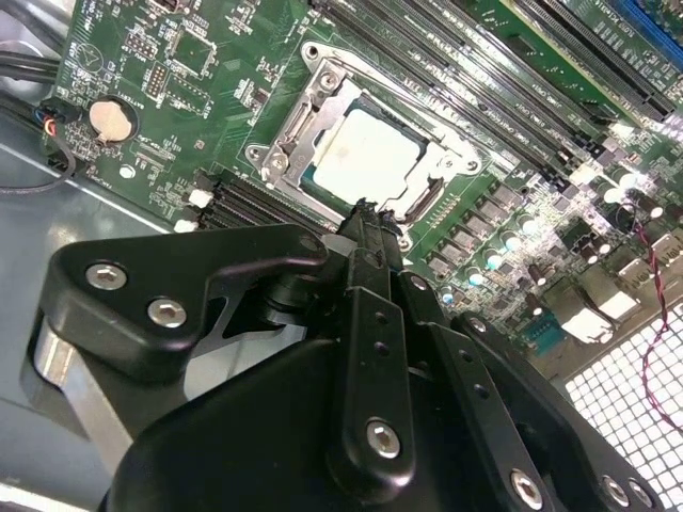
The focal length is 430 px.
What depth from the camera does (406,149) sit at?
20.0 centimetres

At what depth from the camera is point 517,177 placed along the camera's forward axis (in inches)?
8.42

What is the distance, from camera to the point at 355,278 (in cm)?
11.1

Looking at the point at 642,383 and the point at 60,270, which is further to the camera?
the point at 642,383

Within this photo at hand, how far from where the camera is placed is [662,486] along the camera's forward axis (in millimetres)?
177

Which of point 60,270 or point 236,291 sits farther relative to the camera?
point 236,291

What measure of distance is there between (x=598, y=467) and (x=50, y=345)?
0.102 m

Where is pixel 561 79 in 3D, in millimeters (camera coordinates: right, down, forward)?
(92, -72, 173)

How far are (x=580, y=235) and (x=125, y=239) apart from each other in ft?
0.725

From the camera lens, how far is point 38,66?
0.672ft

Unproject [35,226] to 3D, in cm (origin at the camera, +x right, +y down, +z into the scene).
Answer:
(-13.6, -1.2, 18.7)

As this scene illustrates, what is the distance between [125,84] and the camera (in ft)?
0.650

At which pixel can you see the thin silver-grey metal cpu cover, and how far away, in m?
[303,117], 0.197 m

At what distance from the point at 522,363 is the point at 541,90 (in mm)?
138

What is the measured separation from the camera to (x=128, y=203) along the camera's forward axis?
23.1 cm

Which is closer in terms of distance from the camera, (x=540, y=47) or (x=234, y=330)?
(x=234, y=330)

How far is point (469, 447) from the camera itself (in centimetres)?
7.2

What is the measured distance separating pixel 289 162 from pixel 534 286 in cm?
15.8
